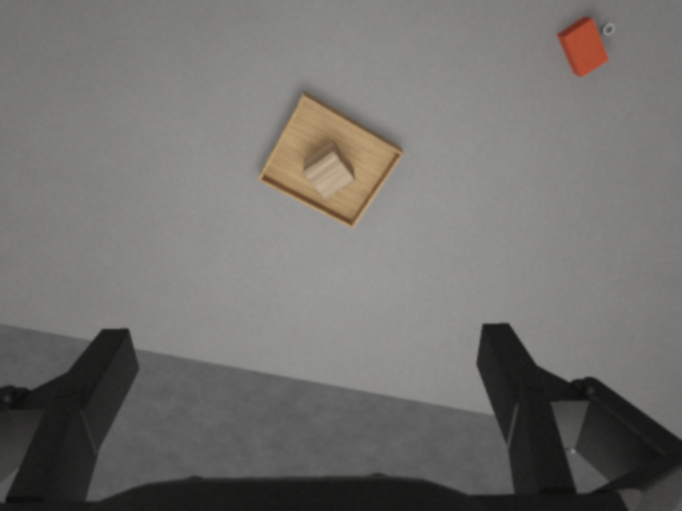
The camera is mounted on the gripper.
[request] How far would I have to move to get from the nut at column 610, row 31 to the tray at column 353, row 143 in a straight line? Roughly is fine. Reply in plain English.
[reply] My estimate is 254mm.
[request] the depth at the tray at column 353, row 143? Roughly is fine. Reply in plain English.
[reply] Around 512mm.
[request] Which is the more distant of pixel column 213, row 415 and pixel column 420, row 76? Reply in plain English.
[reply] Pixel column 213, row 415 is farther.
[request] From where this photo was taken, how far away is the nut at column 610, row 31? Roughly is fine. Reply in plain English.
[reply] The nut at column 610, row 31 sits about 463mm away.
